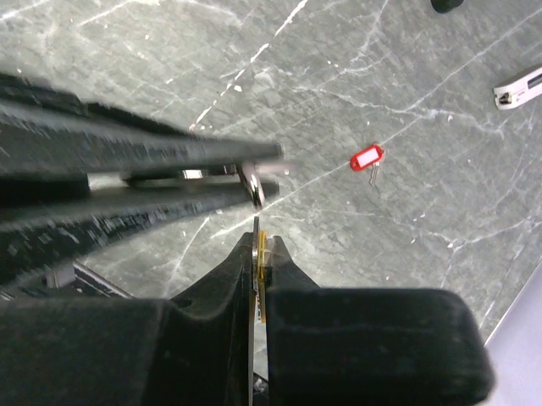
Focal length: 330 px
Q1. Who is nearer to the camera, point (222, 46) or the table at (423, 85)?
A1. point (222, 46)

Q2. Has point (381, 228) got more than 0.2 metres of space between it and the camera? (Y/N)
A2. Y

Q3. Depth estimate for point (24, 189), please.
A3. 0.083 metres

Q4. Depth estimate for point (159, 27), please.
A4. 0.343 metres

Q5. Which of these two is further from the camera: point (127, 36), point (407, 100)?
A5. point (407, 100)

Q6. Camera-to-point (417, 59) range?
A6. 0.452 metres

